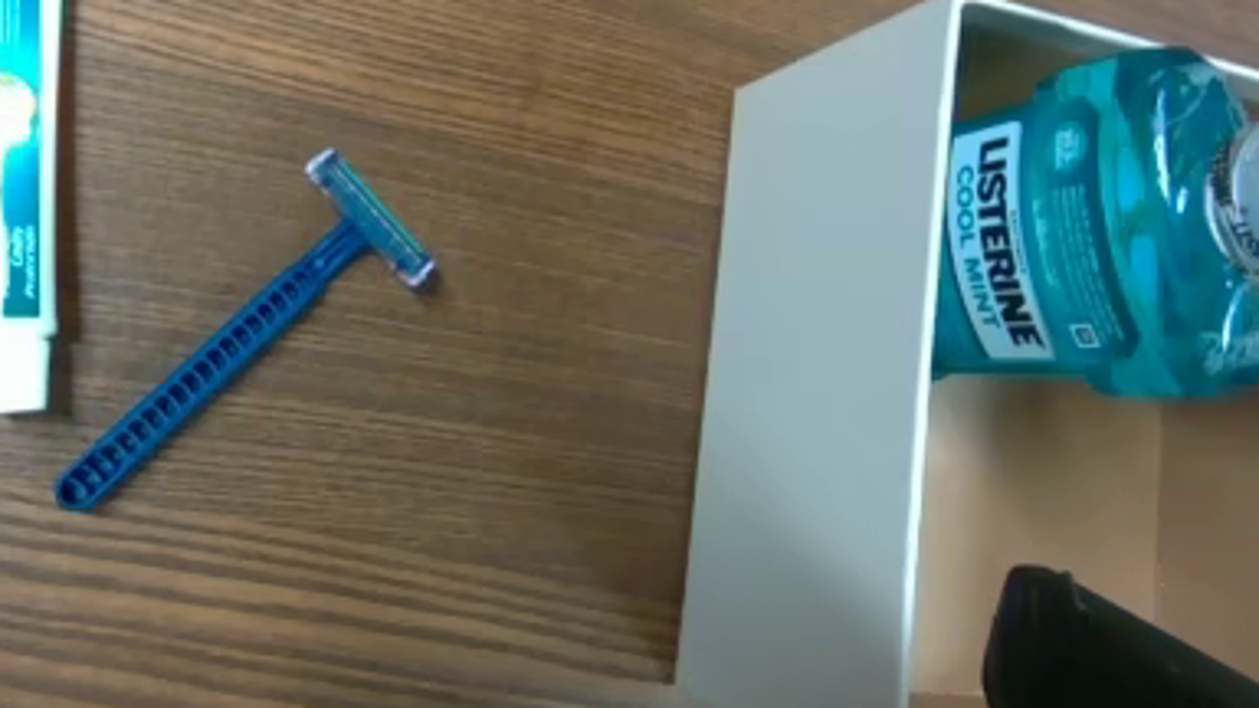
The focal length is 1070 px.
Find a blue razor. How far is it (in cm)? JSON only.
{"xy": [368, 227], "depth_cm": 28.9}
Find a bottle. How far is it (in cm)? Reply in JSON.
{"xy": [1142, 211], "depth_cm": 21.9}
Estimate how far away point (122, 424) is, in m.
0.269
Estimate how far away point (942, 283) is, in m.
0.270
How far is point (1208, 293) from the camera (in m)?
0.212
